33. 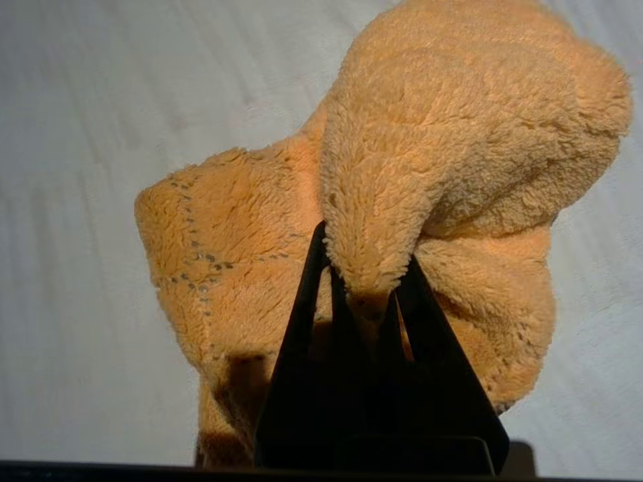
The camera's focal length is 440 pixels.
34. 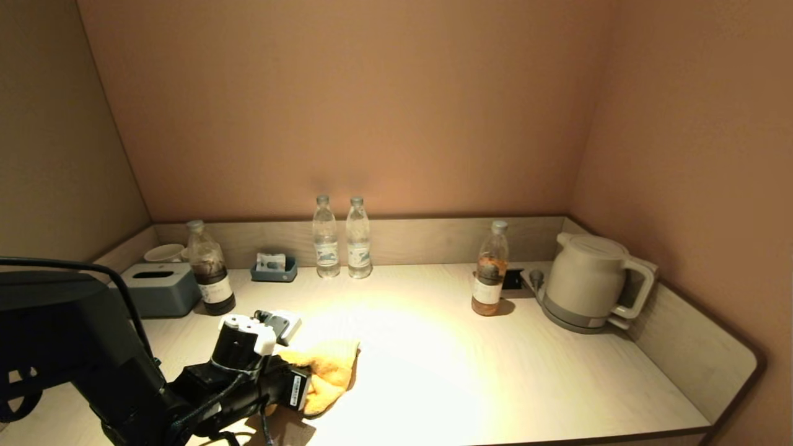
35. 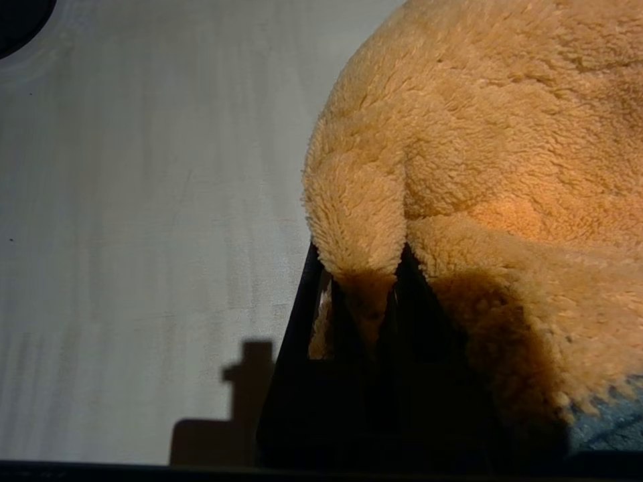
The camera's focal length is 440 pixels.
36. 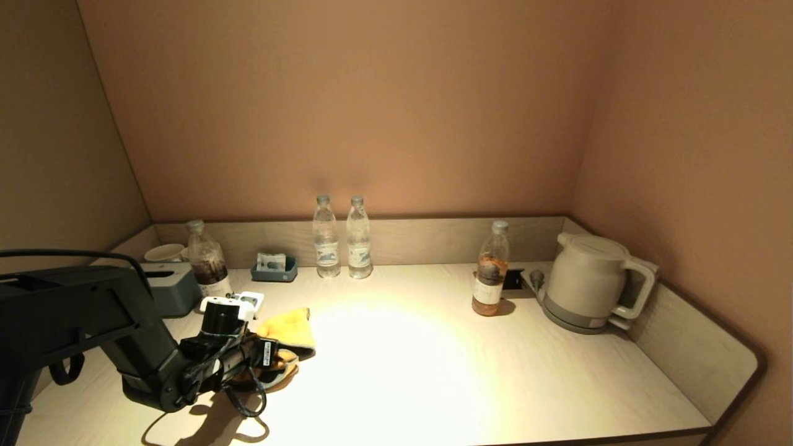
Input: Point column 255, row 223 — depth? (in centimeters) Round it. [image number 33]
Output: roughly 13 cm
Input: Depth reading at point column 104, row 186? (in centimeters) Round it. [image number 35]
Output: roughly 16 cm
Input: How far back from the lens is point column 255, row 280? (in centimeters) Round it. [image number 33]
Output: roughly 13 cm
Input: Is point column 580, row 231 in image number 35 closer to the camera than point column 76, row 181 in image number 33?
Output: yes
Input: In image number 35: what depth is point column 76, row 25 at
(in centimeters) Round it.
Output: roughly 19 cm
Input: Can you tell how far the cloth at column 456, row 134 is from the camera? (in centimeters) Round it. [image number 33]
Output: roughly 10 cm
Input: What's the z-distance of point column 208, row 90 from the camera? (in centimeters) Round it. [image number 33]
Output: roughly 19 cm
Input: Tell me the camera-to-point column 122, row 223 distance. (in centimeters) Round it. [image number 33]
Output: roughly 18 cm
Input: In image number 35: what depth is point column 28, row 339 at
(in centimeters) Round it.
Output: roughly 15 cm
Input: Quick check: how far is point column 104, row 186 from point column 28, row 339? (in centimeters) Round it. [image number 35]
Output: roughly 6 cm
